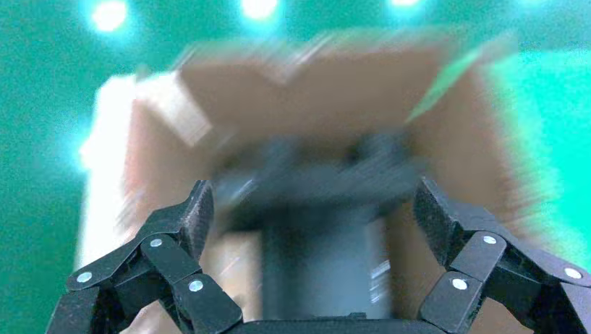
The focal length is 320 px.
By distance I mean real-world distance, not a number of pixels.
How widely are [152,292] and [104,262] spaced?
0.018m

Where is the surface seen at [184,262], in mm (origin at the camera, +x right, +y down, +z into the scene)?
(-34, 29, 95)

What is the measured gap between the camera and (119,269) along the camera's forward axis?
0.096 m

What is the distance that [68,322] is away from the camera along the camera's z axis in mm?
75

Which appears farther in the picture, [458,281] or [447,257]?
[447,257]

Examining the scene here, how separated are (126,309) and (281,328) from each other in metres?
0.059

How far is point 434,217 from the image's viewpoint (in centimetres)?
13.3

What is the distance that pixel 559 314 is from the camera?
85 mm

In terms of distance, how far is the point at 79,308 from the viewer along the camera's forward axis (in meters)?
0.079

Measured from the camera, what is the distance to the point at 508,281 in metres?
0.099

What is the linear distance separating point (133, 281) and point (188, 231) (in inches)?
1.09

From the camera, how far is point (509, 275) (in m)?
0.098

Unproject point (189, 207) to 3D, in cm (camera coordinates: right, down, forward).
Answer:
(-4.3, 1.6, 12.8)

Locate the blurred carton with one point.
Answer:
(311, 103)

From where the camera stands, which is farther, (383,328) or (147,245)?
(147,245)

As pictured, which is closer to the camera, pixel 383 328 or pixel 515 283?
pixel 383 328

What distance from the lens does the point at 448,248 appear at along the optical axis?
0.121 m

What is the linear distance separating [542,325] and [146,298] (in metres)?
0.124
